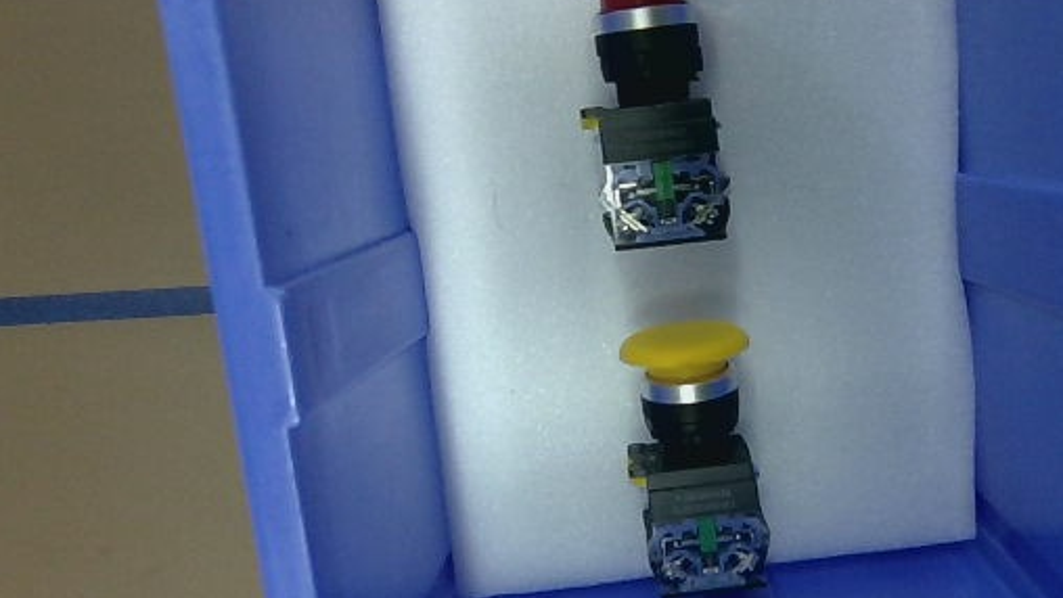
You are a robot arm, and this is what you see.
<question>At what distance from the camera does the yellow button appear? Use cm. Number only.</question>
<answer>27.5</answer>
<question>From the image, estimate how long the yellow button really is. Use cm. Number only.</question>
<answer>3.5</answer>
